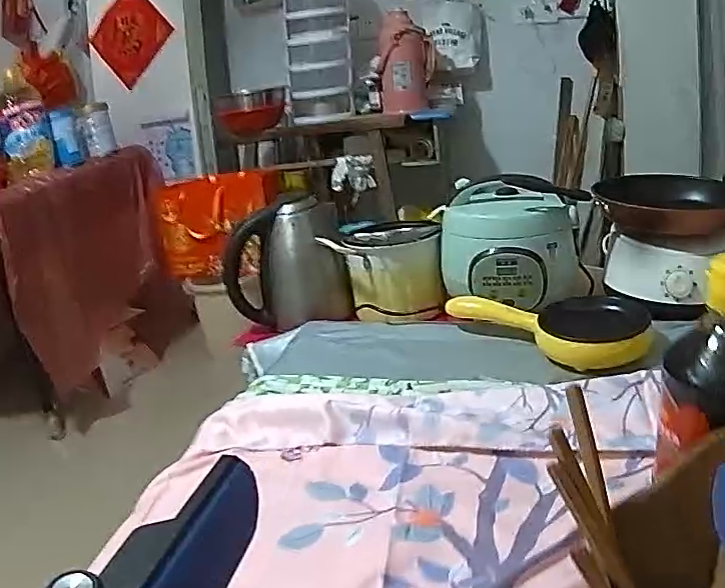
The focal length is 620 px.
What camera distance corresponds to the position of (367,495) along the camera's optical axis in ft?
1.795

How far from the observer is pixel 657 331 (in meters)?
0.774

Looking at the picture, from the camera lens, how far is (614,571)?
0.252 metres

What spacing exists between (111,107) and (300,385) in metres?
2.082

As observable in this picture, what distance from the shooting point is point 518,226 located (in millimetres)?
880

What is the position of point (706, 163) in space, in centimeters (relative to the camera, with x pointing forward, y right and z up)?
(202.5, 127.7, 50.4)

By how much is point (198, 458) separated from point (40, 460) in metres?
1.349

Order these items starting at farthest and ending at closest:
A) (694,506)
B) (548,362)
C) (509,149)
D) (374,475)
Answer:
(509,149) > (548,362) > (374,475) > (694,506)

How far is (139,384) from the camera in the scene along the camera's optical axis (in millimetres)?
2060

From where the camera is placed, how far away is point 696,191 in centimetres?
89.8

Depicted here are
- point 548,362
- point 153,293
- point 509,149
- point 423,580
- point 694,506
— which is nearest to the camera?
point 694,506

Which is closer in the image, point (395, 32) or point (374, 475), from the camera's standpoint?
point (374, 475)

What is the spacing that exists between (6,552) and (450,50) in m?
2.197

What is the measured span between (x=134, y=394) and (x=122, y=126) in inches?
43.90

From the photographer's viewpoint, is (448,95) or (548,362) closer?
(548,362)

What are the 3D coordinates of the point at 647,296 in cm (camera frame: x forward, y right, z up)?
(83.2, 41.4, -0.4)

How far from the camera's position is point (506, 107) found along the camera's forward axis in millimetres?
2340

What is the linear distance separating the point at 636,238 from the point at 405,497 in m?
0.559

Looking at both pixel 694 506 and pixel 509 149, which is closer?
pixel 694 506

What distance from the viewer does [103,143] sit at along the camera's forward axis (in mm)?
1915

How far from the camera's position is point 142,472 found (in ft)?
5.153

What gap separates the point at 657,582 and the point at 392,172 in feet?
6.629

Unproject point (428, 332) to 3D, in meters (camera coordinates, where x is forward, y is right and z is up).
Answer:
(0.888, 0.094, -0.056)
